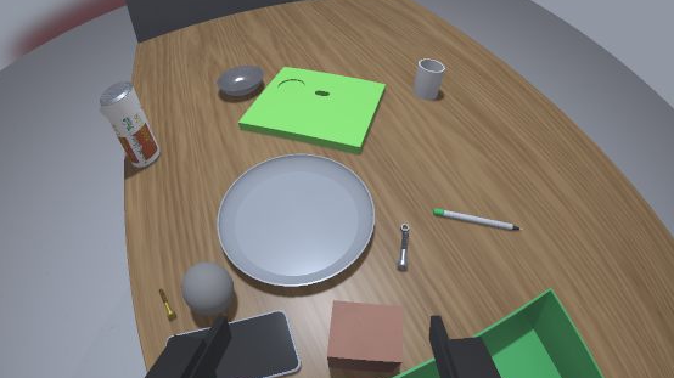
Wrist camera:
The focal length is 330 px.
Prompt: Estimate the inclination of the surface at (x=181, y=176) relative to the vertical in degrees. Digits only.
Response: 90

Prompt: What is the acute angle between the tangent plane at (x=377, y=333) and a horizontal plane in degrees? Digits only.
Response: 0

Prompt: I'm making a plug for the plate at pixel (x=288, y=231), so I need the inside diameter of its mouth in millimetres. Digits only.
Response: 189

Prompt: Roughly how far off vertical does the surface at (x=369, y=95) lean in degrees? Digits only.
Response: 90

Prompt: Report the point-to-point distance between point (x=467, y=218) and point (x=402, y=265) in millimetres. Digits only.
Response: 118

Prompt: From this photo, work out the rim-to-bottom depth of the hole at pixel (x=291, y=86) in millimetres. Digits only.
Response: 3

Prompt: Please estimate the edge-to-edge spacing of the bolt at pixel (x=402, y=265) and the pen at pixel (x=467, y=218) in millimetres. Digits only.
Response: 50

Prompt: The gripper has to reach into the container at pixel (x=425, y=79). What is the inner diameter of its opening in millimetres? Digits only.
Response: 43

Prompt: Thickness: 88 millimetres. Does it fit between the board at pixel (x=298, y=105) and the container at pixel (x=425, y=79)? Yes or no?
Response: no

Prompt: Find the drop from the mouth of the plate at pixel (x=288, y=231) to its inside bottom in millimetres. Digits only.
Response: 15

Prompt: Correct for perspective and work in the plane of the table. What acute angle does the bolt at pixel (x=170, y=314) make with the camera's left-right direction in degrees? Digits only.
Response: 55

